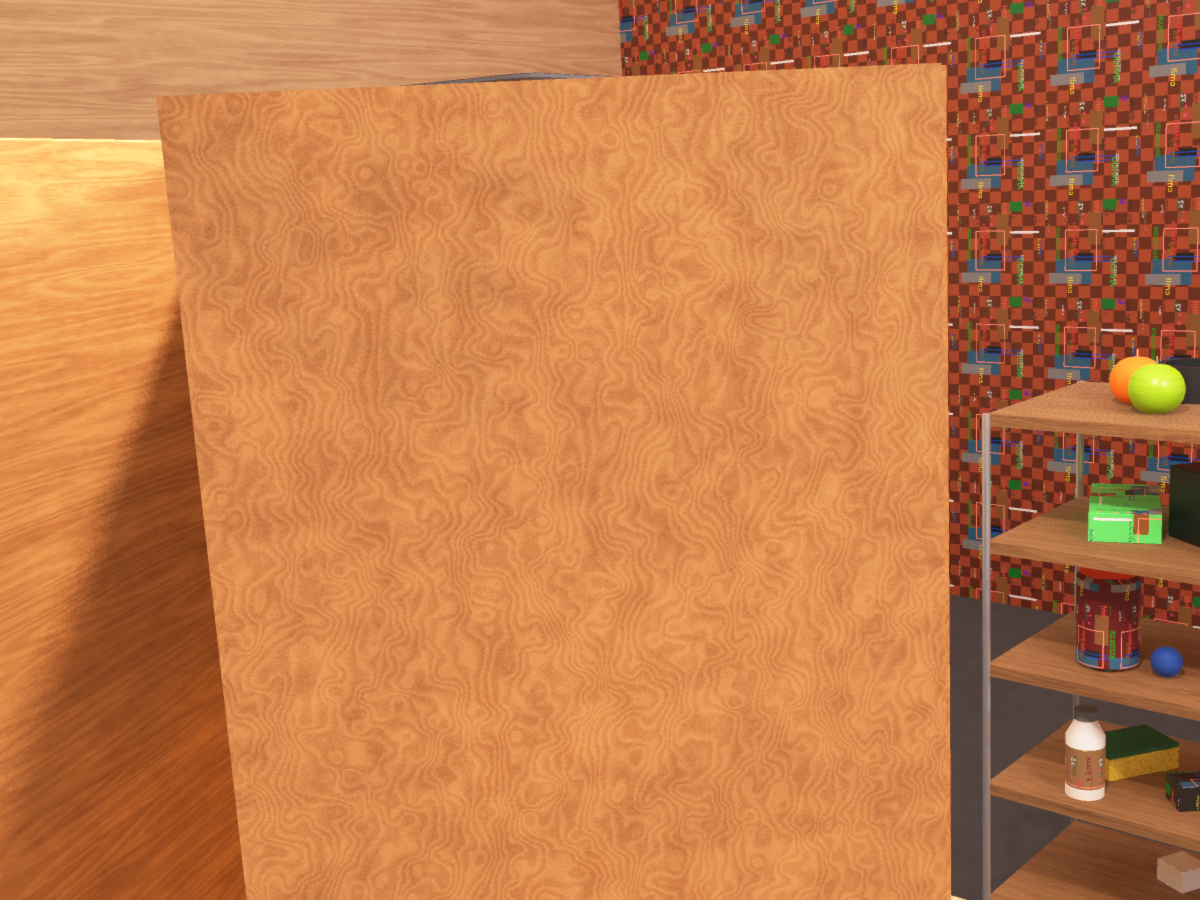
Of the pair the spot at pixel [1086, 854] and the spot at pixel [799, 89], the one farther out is the spot at pixel [1086, 854].
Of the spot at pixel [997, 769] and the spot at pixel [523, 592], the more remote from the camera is the spot at pixel [997, 769].
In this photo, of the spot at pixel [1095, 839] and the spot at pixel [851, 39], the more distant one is the spot at pixel [851, 39].
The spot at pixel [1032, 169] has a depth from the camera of 3.56 m.
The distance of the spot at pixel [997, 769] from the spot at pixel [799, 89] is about 2.58 m.
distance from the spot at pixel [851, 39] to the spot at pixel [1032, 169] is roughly 0.65 m
